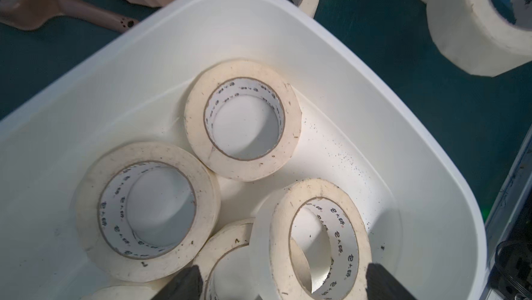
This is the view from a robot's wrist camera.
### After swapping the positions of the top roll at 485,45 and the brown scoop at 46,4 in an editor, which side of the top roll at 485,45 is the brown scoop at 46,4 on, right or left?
right

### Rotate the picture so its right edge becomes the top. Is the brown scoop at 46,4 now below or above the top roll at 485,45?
below

